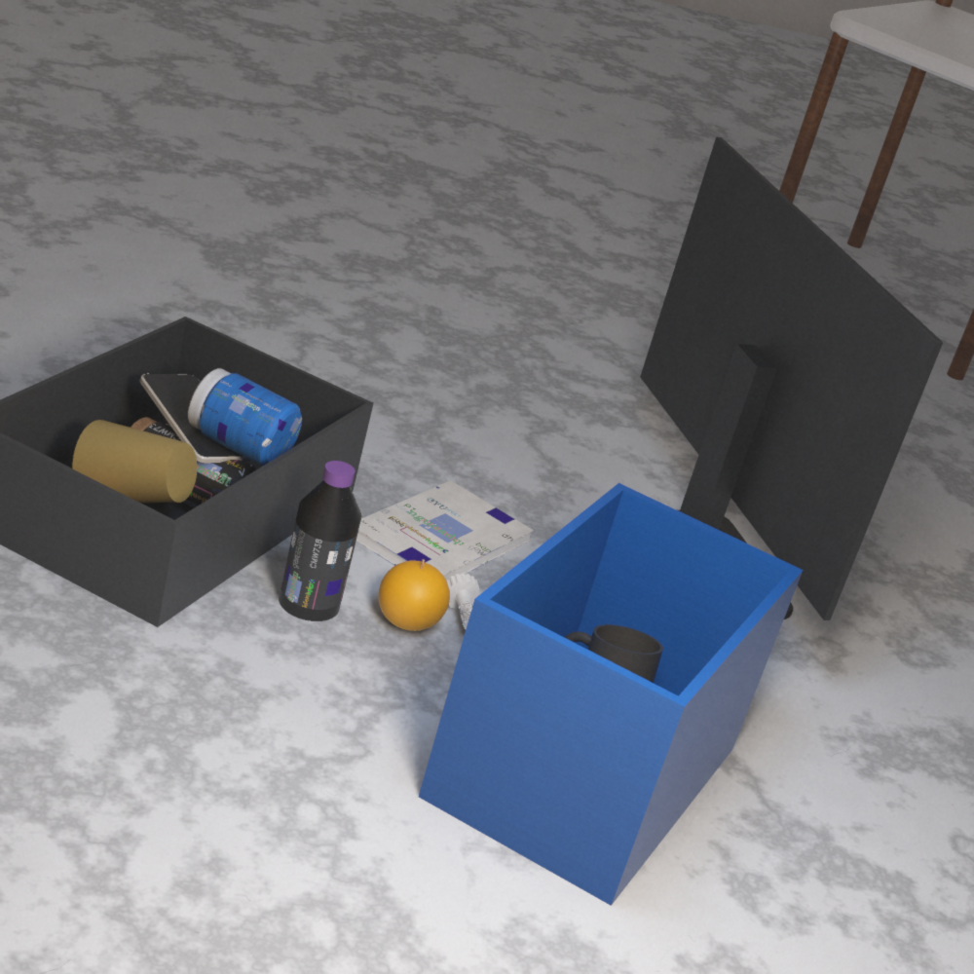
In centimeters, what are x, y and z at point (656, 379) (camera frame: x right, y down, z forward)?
(21.3, -13.5, 217.5)

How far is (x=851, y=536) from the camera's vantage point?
175.9cm

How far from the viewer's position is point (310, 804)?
1.531m

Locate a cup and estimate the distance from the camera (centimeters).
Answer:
(136,463), 179.2 centimeters

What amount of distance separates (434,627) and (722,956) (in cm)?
48.8

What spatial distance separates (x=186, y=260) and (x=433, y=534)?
73.6cm

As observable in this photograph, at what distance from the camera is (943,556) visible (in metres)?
2.238

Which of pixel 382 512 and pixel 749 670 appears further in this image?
pixel 382 512

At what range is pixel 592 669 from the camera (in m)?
1.437

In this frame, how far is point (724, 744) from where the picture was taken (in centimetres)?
168.9

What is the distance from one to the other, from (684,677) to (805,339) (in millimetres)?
394

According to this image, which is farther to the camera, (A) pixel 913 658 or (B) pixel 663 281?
(B) pixel 663 281

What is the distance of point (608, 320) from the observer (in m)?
2.649

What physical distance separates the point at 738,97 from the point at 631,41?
365 millimetres

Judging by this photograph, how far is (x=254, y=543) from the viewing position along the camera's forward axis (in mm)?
1826

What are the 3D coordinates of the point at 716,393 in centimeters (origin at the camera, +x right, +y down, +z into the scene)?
(26.8, -10.9, 203.3)

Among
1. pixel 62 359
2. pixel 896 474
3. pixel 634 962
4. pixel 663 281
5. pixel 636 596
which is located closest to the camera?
pixel 634 962

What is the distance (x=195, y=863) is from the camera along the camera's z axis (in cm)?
143.3

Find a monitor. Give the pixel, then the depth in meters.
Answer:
[784,375], 1.895 meters
